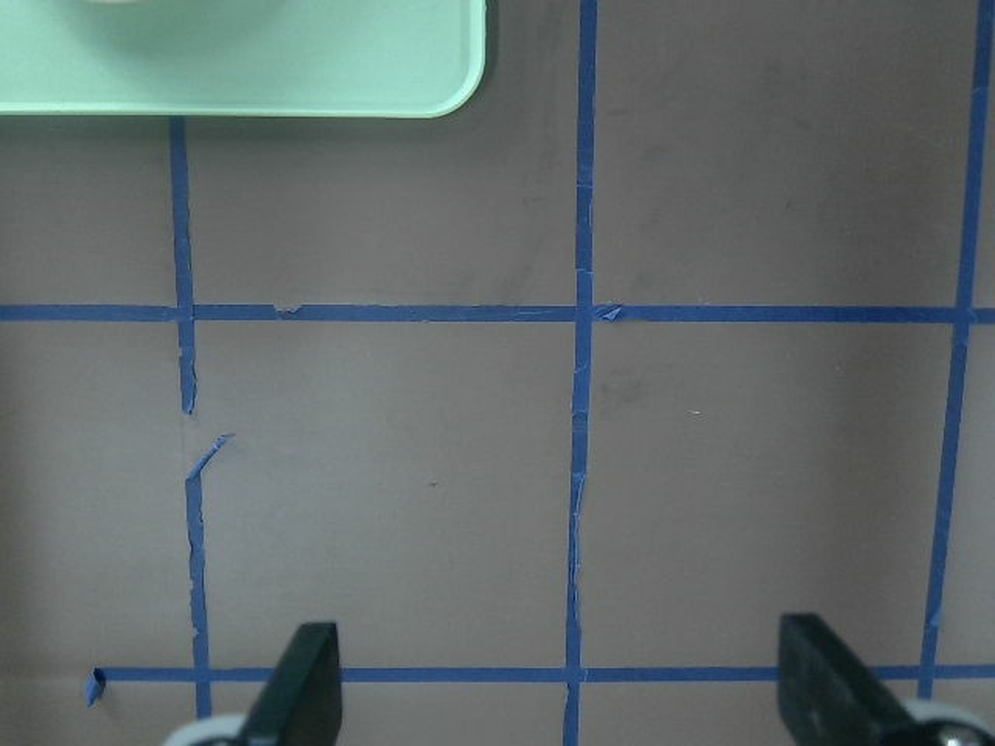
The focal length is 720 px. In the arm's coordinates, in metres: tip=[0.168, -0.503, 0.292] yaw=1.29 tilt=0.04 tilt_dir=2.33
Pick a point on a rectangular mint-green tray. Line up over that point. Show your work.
Rectangular mint-green tray: pixel (246, 58)
Going straight down, the gripper lands at: (515, 435)
Gap right in the image ≈ -0.150 m
Gap up in the image ≈ 0.226 m
Image right, in the arm's axes = (cos(yaw), sin(yaw)) = (cos(1.29), sin(1.29)) = (0.277, 0.961)
Image up, in the arm's axes = (-sin(yaw), cos(yaw)) = (-0.961, 0.277)
Move = gap right × image right + gap up × image up = -0.150 × (0.277, 0.961) + 0.226 × (-0.961, 0.277) = (-0.259, -0.082) m
New position = tip + move = (0.168, -0.503) + (-0.259, -0.082) = (-0.091, -0.585) m
Length of the move = √((-0.259)² + (-0.082)²) = 0.272 m
Lined up before moving (within 0.02 m)? 0.272 ≥ 0.02, so no
